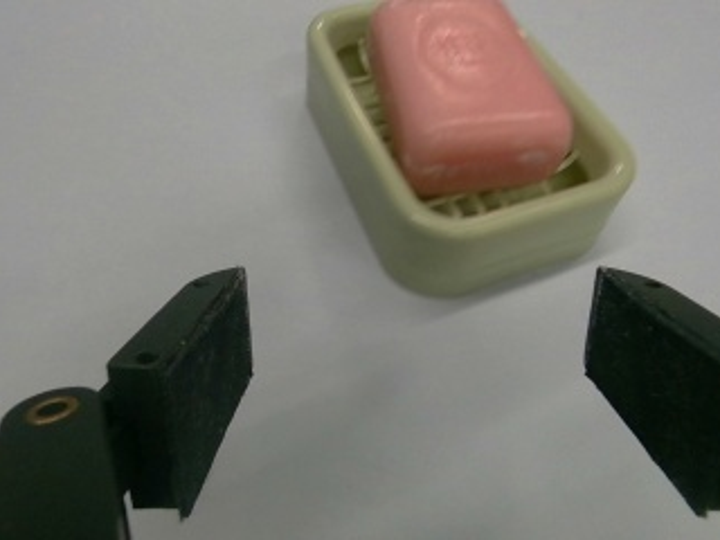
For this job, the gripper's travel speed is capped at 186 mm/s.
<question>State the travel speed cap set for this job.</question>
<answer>The travel speed is capped at 186 mm/s.</answer>
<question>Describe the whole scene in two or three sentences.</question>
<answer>A pink bar of soap rests in a pale yellow-green soap dish on a plain, light-coloured surface. Two dark gripper jaws reach in from the lower left and right of the view, with empty space between them.</answer>
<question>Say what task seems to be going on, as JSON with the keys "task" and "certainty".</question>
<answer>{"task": "approaching a soap dish holding a bar of soap, probably to grasp the soap or the dish", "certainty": "likely, but not certain from one photo"}</answer>
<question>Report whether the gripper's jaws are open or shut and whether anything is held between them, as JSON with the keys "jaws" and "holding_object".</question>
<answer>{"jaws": "open", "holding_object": false}</answer>
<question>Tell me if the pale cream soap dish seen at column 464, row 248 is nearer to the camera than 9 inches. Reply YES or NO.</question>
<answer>YES</answer>
